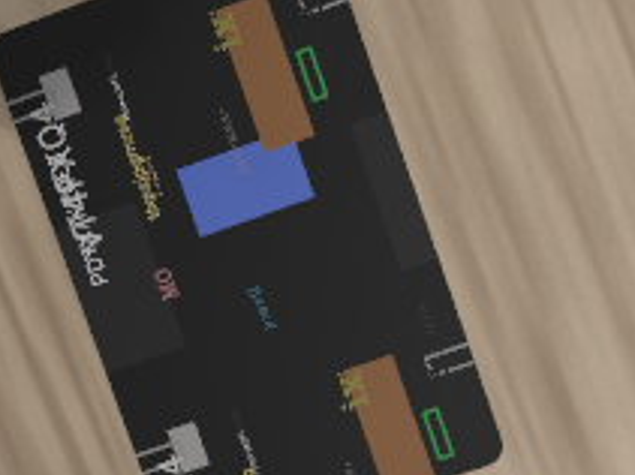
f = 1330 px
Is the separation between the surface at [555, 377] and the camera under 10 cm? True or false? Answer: false
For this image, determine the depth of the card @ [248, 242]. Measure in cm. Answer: roughly 20.1 cm
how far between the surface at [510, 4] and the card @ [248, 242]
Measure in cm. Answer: roughly 5.2 cm
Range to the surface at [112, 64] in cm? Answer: roughly 20.2 cm
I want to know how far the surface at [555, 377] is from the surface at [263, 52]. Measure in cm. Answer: roughly 6.5 cm
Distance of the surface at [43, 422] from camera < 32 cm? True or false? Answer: true
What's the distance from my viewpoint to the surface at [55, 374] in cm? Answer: roughly 20.6 cm
